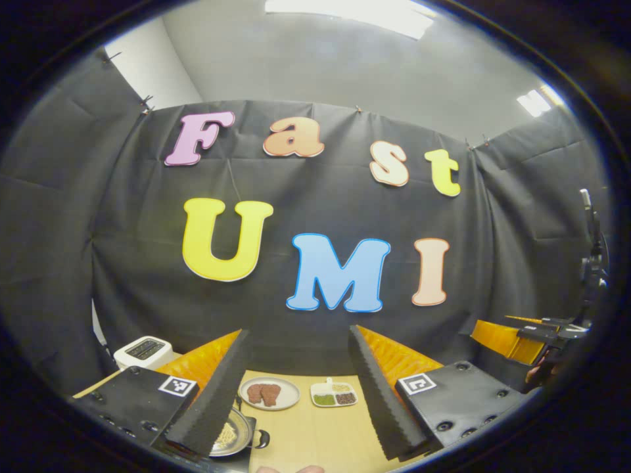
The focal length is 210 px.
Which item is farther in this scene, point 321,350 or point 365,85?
point 365,85

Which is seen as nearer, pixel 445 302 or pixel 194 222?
pixel 194 222

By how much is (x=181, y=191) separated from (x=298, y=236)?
52.3 cm

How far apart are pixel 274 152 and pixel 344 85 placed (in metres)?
2.063

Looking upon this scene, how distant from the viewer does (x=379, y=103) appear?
2.039 metres

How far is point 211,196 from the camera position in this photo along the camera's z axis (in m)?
0.731

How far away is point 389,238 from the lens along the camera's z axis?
2.624 feet

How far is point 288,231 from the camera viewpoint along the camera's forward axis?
2.456 feet

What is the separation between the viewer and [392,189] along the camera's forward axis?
0.846 metres

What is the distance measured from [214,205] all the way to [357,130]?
0.780m

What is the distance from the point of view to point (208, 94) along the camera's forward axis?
211.5cm

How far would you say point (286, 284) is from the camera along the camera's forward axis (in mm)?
714

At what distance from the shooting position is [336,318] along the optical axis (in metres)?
0.723

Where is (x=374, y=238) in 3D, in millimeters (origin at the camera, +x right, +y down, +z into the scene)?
(231, 7, 793)

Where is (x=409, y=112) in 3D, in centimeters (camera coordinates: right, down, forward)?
(124.4, -177.5, 204.1)

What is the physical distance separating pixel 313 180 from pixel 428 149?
0.728 m

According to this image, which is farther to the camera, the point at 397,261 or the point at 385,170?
the point at 385,170
